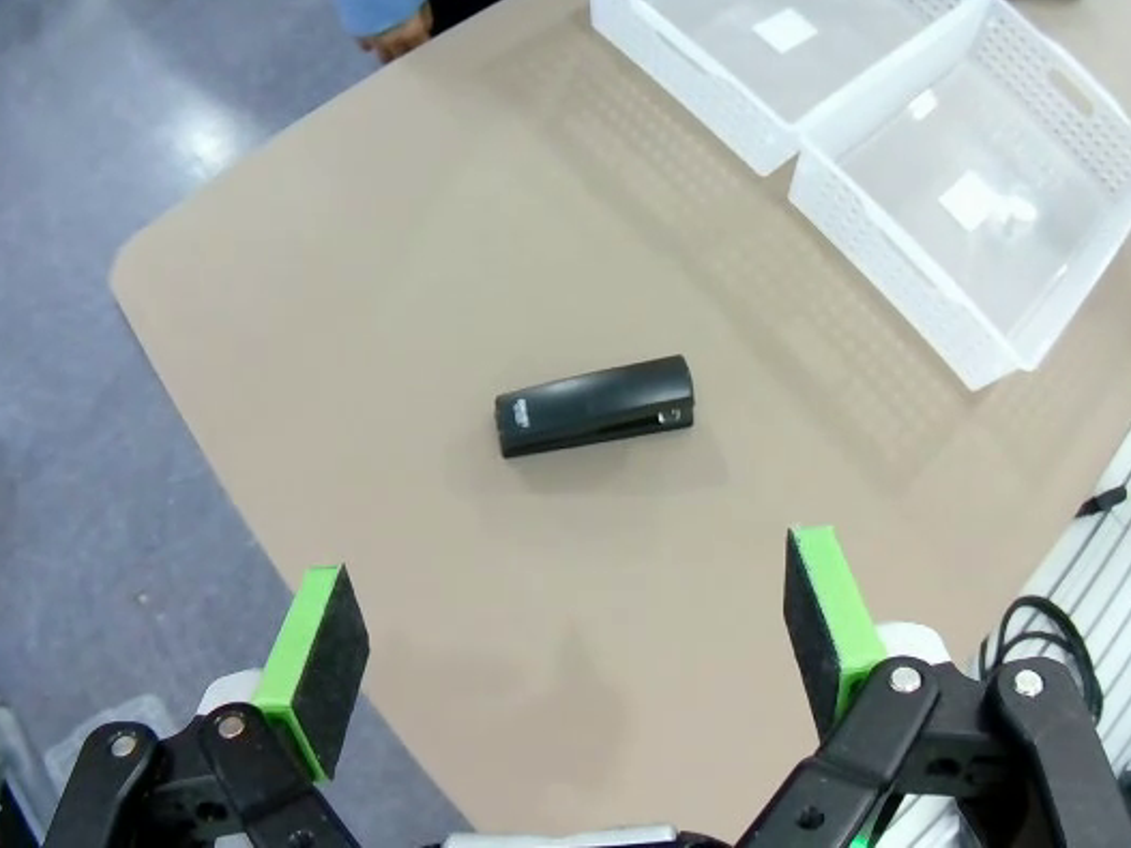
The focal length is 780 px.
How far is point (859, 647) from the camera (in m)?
0.096
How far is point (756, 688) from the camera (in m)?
0.413
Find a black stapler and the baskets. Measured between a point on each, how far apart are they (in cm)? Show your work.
Black stapler: pixel (595, 408), depth ≈ 43.6 cm
Baskets: pixel (670, 63), depth ≈ 53.7 cm
Difference in the image plane ≈ 25.2 cm
Depth difference = 53.7 − 43.6 = 10.1 cm
Straight-line distance = √(difference in the image plane² + depth difference²) = √(25.2² + 10.1²) = 27.1 cm
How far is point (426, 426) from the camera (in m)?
0.480
